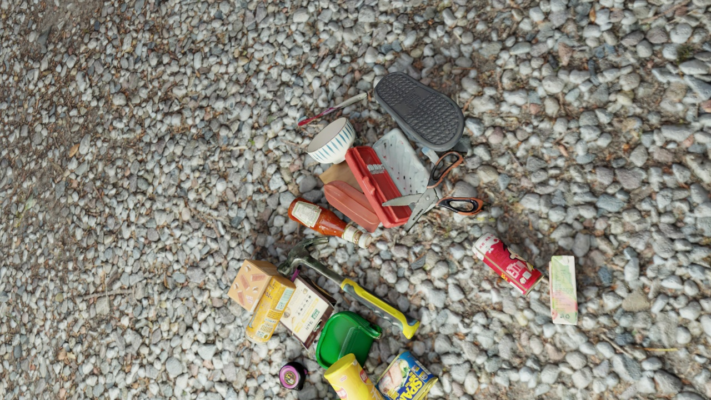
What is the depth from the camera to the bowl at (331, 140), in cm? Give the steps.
Edges: (315, 160), (352, 125)
Real span parallel to the image plane ≈ 11.5 cm
Span in pixels = √((352 - 315)² + (160 - 125)²) = 51 px
Focal length ≈ 510 px
Depth = focal length · real span / span in pixels = 510 · 11.5 / 51 = 115.0 cm
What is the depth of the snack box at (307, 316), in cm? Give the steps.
Edges: (320, 288), (291, 334)
Real span parallel to the image plane ≈ 12.0 cm
Span in pixels = √((320 - 291)² + (334 - 288)²) = 54 px
Depth = focal length · real span / span in pixels = 510 · 12.0 / 54 = 113.3 cm
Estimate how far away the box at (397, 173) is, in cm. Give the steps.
Edges: (363, 145), (408, 230)
Real span parallel to the image plane ≈ 20.5 cm
Span in pixels = √((408 - 363)² + (230 - 145)²) = 96 px
Depth = focal length · real span / span in pixels = 510 · 20.5 / 96 = 108.9 cm
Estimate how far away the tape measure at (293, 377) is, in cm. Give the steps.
Edges: (292, 361), (292, 389)
Real span parallel to the image plane ≈ 6.2 cm
Span in pixels = 389 - 361 = 28 px
Depth = focal length · real span / span in pixels = 510 · 6.2 / 28 = 112.9 cm
